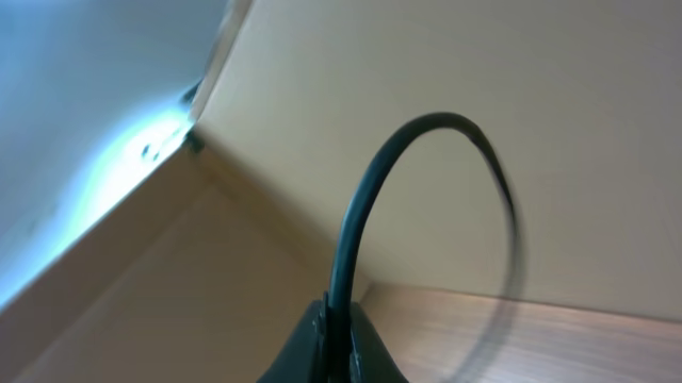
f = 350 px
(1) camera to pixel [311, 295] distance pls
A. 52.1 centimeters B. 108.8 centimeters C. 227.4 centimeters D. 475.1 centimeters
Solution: B.
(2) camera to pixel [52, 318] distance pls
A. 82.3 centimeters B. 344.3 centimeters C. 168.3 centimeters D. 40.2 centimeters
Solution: A.
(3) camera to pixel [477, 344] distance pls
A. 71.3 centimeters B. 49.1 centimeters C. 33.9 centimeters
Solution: A.
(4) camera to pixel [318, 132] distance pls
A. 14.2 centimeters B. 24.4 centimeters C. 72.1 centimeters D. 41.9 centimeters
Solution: C.
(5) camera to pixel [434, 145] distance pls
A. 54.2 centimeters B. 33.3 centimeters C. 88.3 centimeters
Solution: A.
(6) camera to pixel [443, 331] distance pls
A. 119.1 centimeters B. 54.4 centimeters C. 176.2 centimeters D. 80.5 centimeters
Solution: D.
